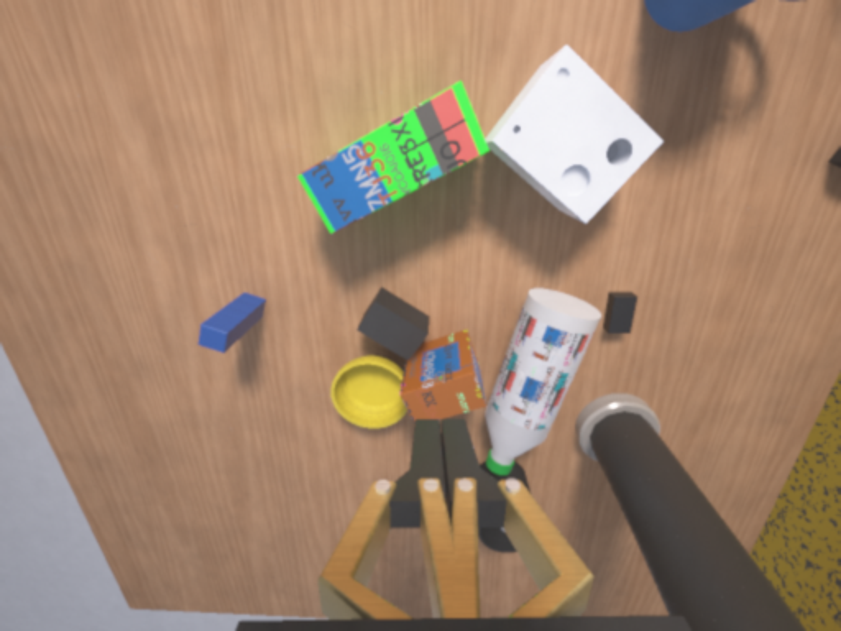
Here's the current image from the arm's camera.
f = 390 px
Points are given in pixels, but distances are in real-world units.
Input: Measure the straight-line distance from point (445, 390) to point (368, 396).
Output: Roughly 0.14 meters.
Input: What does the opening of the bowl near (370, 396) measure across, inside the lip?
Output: Roughly 0.08 meters.
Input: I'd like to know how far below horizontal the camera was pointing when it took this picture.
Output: Roughly 67°.
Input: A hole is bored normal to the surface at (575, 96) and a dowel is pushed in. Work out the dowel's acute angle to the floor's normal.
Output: Roughly 0°.
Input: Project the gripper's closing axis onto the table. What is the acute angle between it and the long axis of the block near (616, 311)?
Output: Roughly 88°.
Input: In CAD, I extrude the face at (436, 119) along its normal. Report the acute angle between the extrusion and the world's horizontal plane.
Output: Roughly 90°.
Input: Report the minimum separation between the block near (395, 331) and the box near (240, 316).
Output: Roughly 0.11 meters.
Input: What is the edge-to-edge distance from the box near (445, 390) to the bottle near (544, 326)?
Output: Roughly 0.02 meters.
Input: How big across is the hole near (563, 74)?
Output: Roughly 0.01 meters.
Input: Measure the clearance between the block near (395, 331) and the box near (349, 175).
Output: Roughly 0.08 meters.
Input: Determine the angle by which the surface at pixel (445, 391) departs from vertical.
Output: Roughly 89°.
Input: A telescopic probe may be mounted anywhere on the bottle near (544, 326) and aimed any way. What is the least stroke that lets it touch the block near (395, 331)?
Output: Roughly 0.08 meters.
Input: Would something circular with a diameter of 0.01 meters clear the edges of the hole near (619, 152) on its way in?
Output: Yep.
